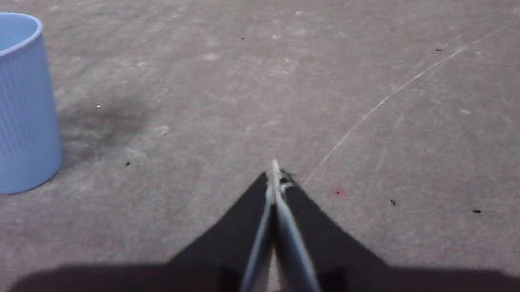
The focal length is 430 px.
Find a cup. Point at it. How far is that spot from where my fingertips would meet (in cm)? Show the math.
Where the fingertips would meet: pixel (274, 182), depth ≈ 13.4 cm
Cup: pixel (11, 138), depth ≈ 27.7 cm
Ahead = object depth - fingertip depth = 27.7 - 13.4 = 14.3 cm
Right of the fingertips ≈ -16.8 cm
Down from the fingertips ≈ -0.1 cm
Straight-line distance = √(ahead² + right² + down²) = √(14.3² + (-16.8)² + (-0.1)²) = 22.1 cm
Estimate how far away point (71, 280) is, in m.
0.054
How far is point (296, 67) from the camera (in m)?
0.452
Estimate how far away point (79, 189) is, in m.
0.305
